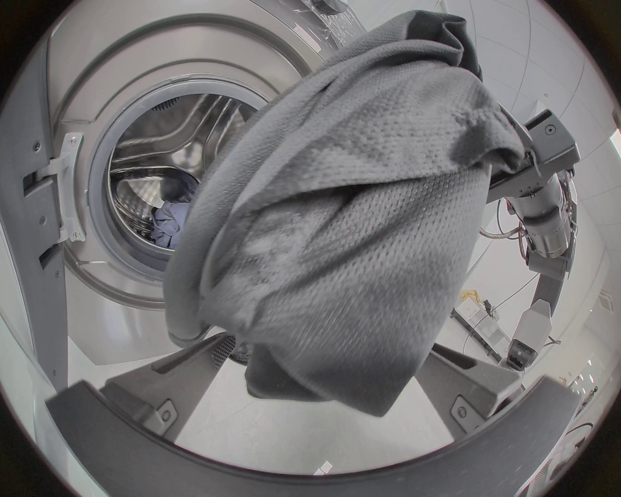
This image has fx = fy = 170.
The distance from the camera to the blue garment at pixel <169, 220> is 311 millimetres.
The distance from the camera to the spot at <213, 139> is 355 millimetres.
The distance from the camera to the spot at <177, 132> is 284 millimetres.
